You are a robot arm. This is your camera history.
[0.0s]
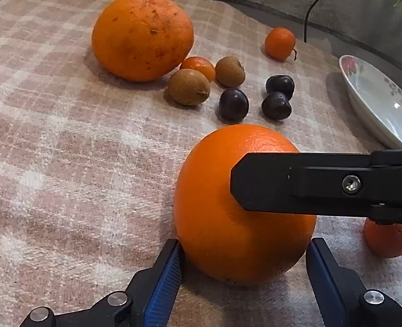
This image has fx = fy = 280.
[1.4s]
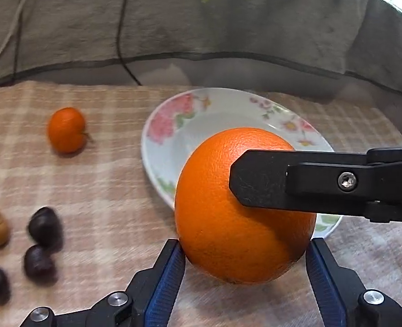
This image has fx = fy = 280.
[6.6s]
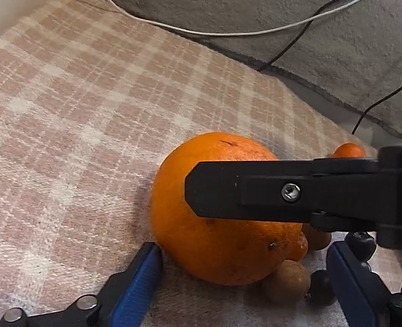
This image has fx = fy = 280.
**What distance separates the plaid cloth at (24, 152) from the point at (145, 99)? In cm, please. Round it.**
Roughly 9 centimeters.

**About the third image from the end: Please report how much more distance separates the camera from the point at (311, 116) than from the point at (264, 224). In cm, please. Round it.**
Roughly 15 centimeters.

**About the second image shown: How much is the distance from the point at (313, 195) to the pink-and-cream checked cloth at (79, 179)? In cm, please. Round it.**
Roughly 19 centimeters.

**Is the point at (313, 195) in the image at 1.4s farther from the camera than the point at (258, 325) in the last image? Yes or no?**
No.

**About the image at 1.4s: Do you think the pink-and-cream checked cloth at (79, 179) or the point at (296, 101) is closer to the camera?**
The pink-and-cream checked cloth at (79, 179).

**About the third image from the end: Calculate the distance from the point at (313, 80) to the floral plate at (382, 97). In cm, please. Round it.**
Roughly 13 centimeters.

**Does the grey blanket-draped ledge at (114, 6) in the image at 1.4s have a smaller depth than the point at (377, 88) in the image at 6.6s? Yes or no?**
Yes.

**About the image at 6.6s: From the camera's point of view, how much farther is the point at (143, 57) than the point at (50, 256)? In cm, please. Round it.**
Roughly 11 centimeters.

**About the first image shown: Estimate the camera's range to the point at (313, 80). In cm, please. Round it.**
Roughly 29 centimeters.

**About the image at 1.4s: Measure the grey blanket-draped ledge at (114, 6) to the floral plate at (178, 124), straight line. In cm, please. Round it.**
Roughly 15 centimeters.

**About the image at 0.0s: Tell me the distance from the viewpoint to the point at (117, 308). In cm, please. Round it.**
Roughly 7 centimeters.

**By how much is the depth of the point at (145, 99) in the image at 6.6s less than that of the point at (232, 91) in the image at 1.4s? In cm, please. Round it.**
10 centimeters.

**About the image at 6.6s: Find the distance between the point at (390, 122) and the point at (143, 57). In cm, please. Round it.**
Roughly 35 centimeters.

